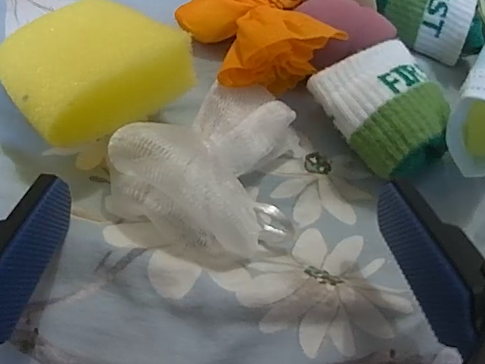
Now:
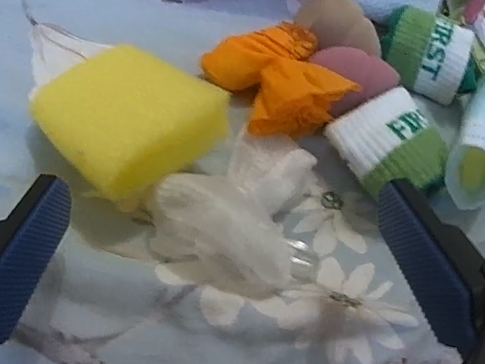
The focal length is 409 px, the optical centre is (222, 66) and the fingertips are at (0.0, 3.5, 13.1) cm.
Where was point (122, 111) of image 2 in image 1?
[76, 54]
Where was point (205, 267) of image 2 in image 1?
[158, 229]
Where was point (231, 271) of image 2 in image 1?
[188, 236]
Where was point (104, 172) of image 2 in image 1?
[47, 116]
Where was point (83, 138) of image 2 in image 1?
[31, 83]
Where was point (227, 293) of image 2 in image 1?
[183, 261]
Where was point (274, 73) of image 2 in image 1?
[251, 20]
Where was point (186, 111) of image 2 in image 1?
[143, 53]
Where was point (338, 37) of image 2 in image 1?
out of view
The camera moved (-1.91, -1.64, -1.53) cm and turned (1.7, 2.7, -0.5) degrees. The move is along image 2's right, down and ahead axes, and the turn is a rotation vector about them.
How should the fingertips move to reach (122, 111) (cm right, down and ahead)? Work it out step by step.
Match in image 1: (76, 54)
Lens distortion: small
Without the rotation = (76, 54) rotated by (-1.7, -2.7, 0.5) degrees = (54, 65)
Shift in x = 54 − 122 = -68 px
Pixels from centre = 54 − 222 = -168 px
Depth = (focal length × move right − pixels from centre × move ahead) ÷ shift = (409 × (-1.91) − (-168) × (-1.53)) ÷ (-68) = (-781.19 − 257.04) ÷ (-68) = -1038.23 ÷ (-68) = 15.3 cm
Right of the camera = (x − centre x) × depth ÷ focal length = (122 − 222) × 15.3 ÷ 409 = -3.7 cm
Down from the camera = (y − centre y) × depth ÷ focal length = (111 − 66) × 15.3 ÷ 409 = 1.7 cm
Offset = (right, down, depth) − fingertips = (-3.7, 1.7, 15.3) − (0.0, 3.5, 13.1) = (-3.7, -1.8, 2.2) cm
Would the fingertips close on that exact spot? no
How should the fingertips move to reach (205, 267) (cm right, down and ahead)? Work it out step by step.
Match in image 1: (158, 229)
Lens distortion: large, but it has little effect on this depth
Without the rotation = (158, 229) rotated by (-1.7, -2.7, 0.5) degrees = (136, 244)
Shift in x = 136 − 205 = -69 px
Pixels from centre = 136 − 222 = -86 px
Depth = (focal length × move right − pixels from centre × move ahead) ÷ shift = (409 × (-1.91) − (-86) × (-1.53)) ÷ (-69) = (-781.19 − 131.58) ÷ (-69) = -912.77 ÷ (-69) = 13.2 cm
Right of the camera ≈ -0.6 cm
Down from the camera ≈ 7.1 cm
Offset = (right, down, depth) − fingertips = (-0.6, 7.1, 13.2) − (0.0, 3.5, 13.1) = (-0.6, 3.6, 0.1) cm
Would the fingertips close on that exact spot? no
